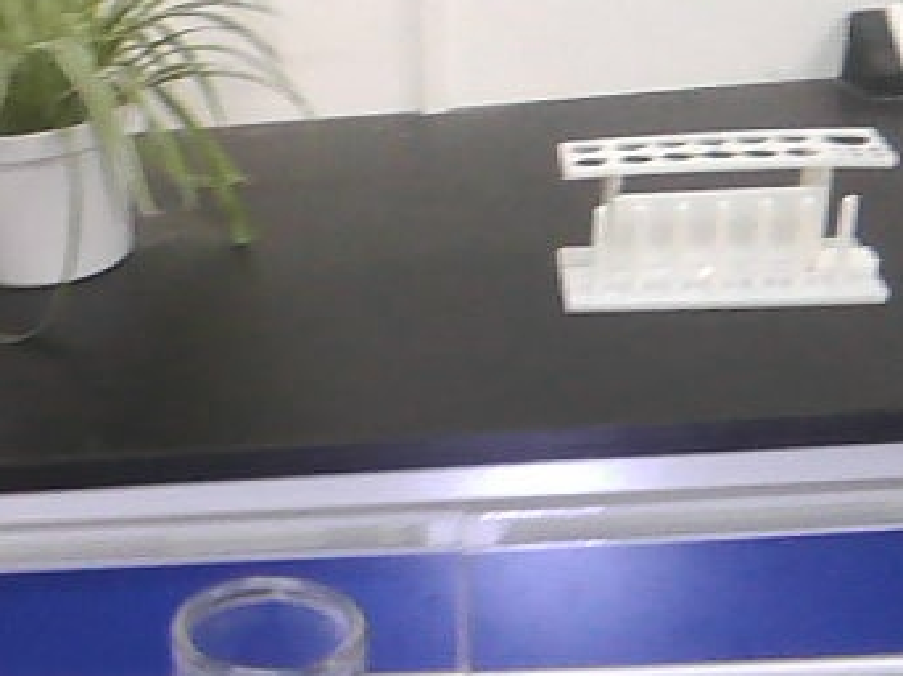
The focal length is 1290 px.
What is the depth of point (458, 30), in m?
1.375
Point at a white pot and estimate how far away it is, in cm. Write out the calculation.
Location: (19, 194)
Edges: (27, 135), (41, 283)
Apparent size = √((41 - 27)² + (283 - 135)²) = 149 px
True size ≈ 12.2 cm
Depth = focal length × true size / apparent size = 1290 × 12.2 / 149 = 105.6 cm
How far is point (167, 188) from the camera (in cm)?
124.7
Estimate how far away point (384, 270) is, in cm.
103.0
